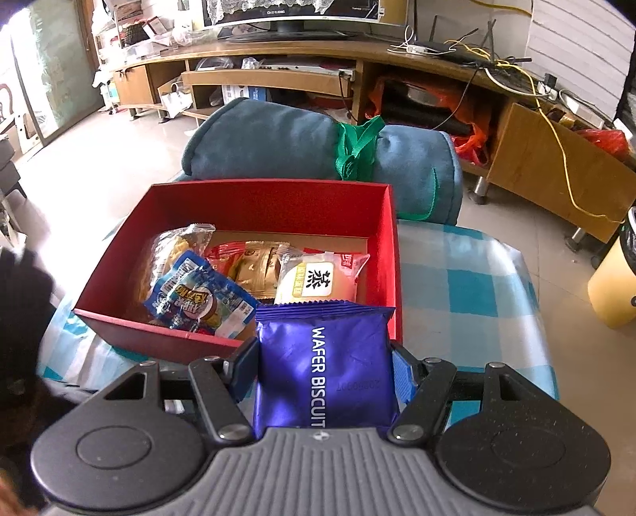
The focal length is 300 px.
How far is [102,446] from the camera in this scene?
41 millimetres

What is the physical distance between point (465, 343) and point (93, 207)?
3.907 feet

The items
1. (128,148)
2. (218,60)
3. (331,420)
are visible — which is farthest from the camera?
(128,148)

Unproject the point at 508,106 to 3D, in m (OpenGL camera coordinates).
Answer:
(0.459, 0.416, -0.525)

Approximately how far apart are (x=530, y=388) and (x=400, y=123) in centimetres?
81.4

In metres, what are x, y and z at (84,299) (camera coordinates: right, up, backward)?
(-0.223, -0.021, -0.214)

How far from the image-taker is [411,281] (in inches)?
11.54

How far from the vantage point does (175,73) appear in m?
1.089

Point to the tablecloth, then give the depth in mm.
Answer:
(469, 286), 285 mm

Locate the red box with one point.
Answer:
[159, 334]

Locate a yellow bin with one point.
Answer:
(612, 286)

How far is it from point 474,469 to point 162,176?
112.9 centimetres

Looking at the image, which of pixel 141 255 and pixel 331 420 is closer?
pixel 331 420

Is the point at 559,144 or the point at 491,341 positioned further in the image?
the point at 559,144

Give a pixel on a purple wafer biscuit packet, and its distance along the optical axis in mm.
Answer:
(322,369), 121 mm

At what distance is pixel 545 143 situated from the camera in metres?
0.494

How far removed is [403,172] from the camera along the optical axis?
33.5 centimetres

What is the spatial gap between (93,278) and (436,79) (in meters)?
0.863

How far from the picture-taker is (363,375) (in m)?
0.117

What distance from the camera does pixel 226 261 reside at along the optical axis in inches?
11.04

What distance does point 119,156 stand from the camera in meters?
1.076

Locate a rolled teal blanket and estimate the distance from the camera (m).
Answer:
[298,139], 0.342 m
